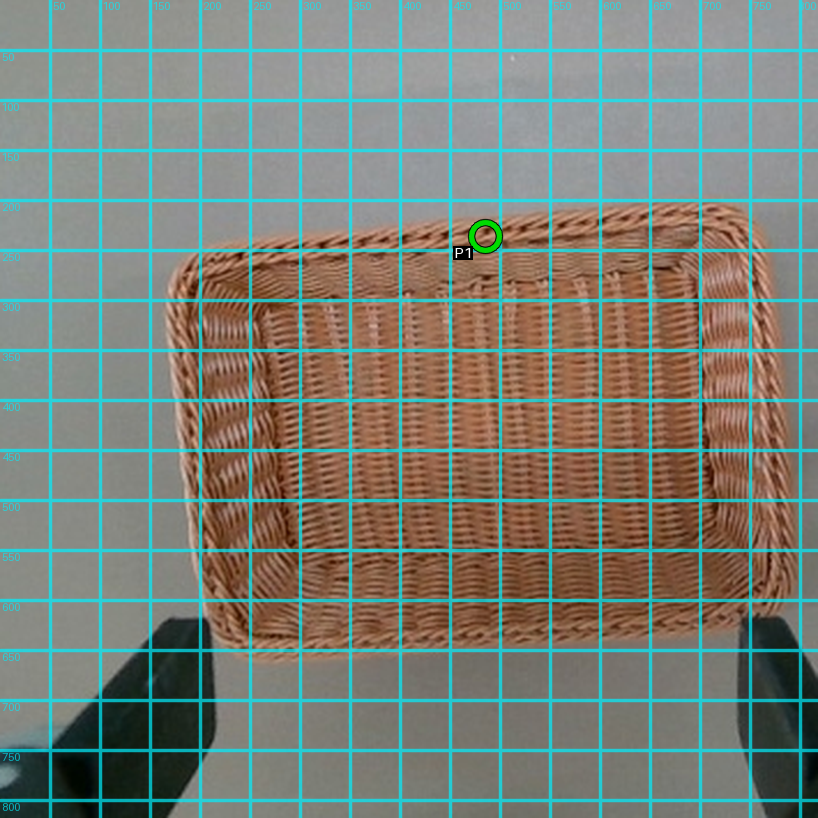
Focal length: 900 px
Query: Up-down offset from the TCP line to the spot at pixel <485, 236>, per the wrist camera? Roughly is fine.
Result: Roughly 7 cm up.
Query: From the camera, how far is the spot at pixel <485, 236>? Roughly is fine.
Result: Looks like 48 cm.
